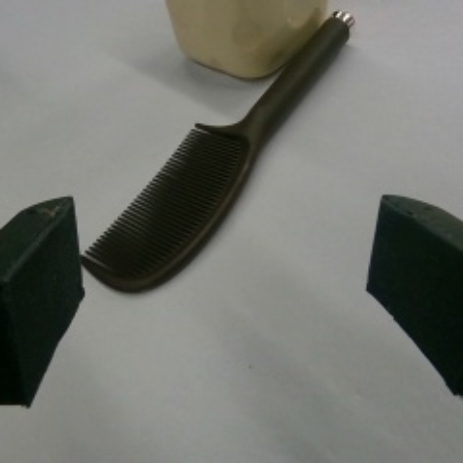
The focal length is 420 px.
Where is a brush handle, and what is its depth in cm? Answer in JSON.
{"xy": [269, 112], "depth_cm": 23.5}
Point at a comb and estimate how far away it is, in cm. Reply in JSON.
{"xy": [164, 228], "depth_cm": 21.3}
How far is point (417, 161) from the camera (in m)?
0.209
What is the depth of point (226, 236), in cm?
20.5
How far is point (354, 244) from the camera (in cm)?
19.0
